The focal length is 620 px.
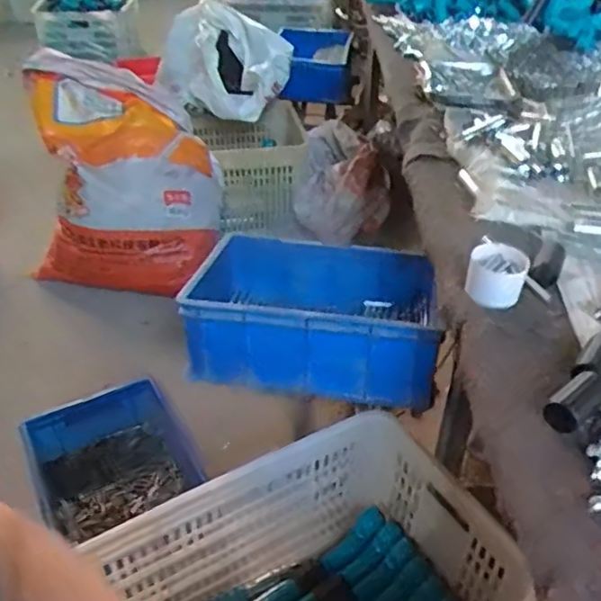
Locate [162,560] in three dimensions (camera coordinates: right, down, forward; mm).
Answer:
(-198, 373, 892)

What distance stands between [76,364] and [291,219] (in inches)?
29.89

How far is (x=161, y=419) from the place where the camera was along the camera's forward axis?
1285mm

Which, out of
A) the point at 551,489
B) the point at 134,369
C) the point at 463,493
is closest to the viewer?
the point at 551,489

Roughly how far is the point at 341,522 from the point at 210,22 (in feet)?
4.710

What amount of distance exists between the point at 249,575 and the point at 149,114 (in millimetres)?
1102

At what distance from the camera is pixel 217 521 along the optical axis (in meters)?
0.912

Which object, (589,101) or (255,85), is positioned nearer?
(589,101)

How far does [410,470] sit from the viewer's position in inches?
38.17

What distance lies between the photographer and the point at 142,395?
4.095 feet

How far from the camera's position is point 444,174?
3.293 feet

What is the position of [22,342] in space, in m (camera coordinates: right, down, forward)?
(-0.675, 0.101, 1.507)

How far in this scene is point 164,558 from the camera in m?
0.891

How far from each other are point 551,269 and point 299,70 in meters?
1.355

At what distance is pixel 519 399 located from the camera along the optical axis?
60.4 centimetres

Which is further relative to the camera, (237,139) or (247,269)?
(237,139)

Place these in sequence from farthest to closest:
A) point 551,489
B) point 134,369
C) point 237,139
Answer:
point 237,139
point 134,369
point 551,489

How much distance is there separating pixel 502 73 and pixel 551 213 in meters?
0.612

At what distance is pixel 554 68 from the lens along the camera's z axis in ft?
4.642

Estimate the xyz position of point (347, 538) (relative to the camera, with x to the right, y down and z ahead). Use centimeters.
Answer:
(7.9, 40.0, 104.4)

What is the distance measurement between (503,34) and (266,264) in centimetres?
88.6

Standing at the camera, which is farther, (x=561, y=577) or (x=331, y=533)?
(x=331, y=533)

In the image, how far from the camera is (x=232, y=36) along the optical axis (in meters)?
1.965
